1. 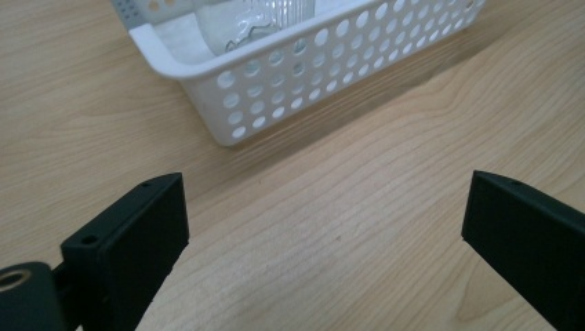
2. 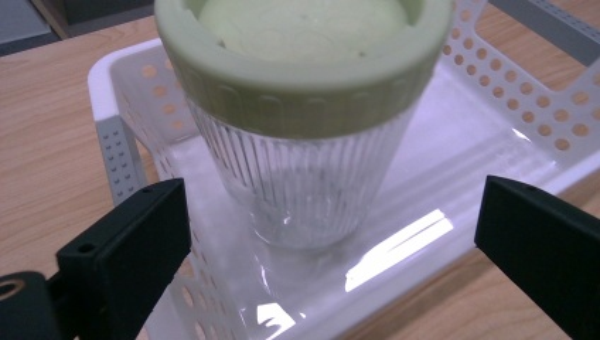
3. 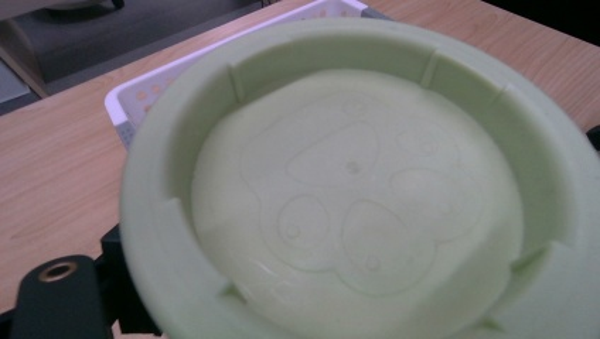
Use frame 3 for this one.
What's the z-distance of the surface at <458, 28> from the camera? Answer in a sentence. I'd say 421 millimetres.
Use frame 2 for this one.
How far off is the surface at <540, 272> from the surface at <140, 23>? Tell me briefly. 356 millimetres or so.
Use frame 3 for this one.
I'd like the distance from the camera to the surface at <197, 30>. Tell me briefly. Estimated at 1572 millimetres.
